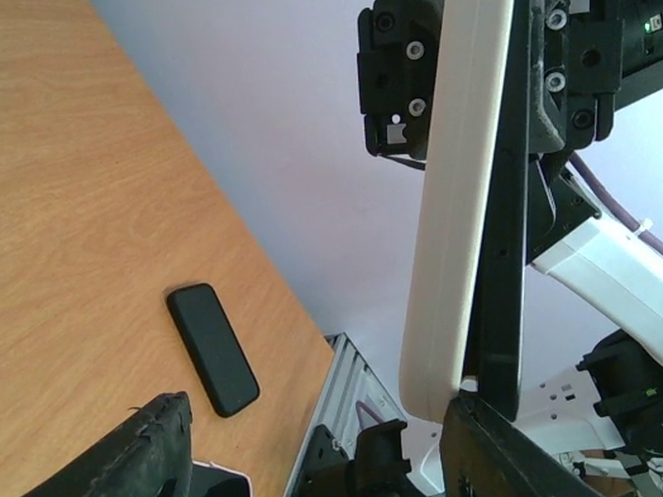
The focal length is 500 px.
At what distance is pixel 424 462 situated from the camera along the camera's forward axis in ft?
1.602

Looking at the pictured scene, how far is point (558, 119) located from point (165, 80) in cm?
67.2

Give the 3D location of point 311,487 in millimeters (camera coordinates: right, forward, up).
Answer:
(-23, 564, -273)

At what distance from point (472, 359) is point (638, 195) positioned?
692 mm

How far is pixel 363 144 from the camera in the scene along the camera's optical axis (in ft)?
2.351

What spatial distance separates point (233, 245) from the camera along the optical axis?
2.284 feet

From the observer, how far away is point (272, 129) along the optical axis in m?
0.729

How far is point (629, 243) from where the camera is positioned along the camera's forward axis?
0.329 metres

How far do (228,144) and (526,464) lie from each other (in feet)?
2.397

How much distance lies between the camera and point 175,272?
567 millimetres

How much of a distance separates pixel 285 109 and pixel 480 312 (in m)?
0.658

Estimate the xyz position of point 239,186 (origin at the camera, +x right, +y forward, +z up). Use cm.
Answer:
(-14.4, 77.2, 9.7)

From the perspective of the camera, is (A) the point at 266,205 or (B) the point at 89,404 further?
(A) the point at 266,205

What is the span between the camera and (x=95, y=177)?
0.530 meters

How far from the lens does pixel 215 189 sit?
727 millimetres

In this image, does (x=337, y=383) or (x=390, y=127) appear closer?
(x=390, y=127)

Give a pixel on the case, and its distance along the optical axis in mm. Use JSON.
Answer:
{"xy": [449, 200], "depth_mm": 98}

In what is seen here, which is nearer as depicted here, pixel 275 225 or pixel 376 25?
pixel 376 25
